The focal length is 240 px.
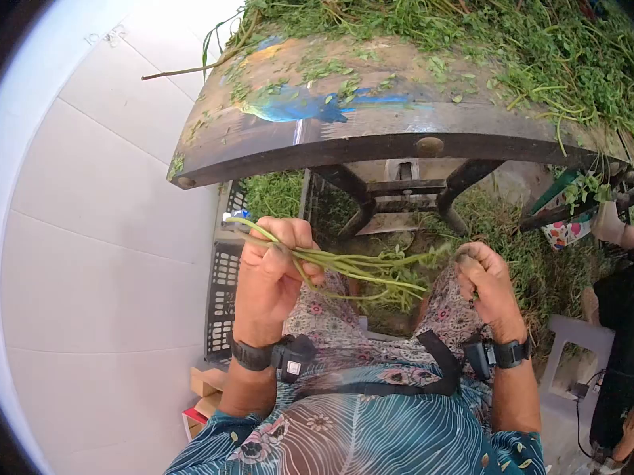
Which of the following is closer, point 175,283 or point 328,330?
point 328,330

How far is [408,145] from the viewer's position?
0.737 feet

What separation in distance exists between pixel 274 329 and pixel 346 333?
0.23 metres

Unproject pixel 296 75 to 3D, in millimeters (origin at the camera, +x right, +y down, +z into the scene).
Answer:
(-32, -223, 280)

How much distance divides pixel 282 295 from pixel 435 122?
232mm

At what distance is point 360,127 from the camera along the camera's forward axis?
0.22 m

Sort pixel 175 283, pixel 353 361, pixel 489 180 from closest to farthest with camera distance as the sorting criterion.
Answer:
pixel 353 361
pixel 489 180
pixel 175 283

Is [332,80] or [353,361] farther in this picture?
[353,361]

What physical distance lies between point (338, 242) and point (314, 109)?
2.416 ft

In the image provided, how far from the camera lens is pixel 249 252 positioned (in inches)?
8.88

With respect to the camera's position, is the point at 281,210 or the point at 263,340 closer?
the point at 263,340

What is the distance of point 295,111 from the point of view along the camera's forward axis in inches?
10.20

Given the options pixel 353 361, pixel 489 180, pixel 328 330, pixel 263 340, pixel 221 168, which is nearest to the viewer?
pixel 263 340

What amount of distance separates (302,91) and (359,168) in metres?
0.79

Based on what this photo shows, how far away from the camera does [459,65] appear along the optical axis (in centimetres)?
20.4

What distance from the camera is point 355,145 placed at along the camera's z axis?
0.24 m

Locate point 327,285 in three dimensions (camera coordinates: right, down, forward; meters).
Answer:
(0.022, 0.098, 0.498)

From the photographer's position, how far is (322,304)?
1.513 feet

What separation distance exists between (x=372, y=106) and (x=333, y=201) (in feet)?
2.55

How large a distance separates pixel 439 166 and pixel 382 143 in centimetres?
77.7

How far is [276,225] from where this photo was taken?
0.20 meters

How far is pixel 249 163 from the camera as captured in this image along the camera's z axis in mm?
280

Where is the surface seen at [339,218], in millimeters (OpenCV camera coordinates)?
(94, -79, 1001)
